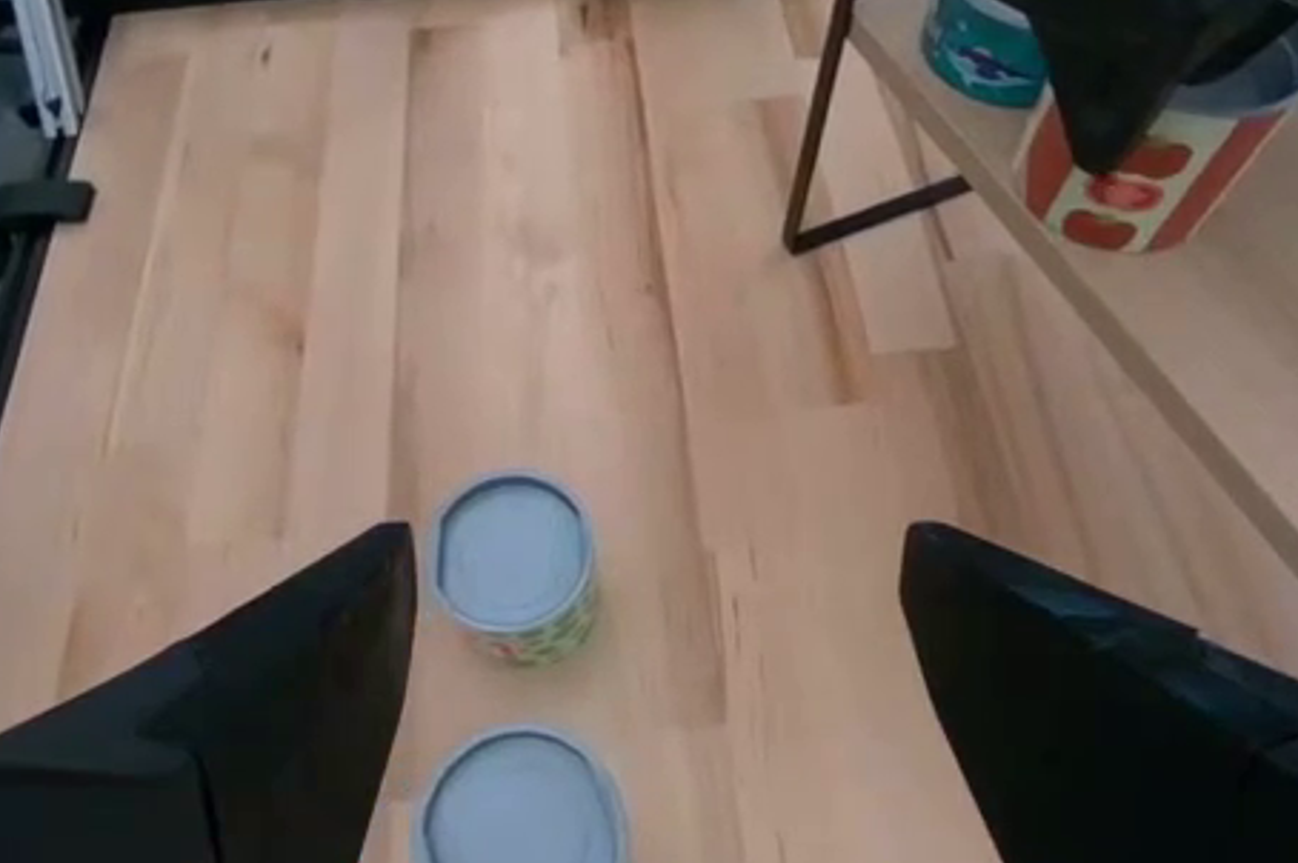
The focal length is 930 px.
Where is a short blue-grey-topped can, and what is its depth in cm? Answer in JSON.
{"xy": [518, 830], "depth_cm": 28.1}
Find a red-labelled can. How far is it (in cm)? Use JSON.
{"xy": [1127, 210], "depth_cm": 27.4}
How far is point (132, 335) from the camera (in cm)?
47.5
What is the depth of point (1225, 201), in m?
0.296
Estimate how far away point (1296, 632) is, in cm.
37.4
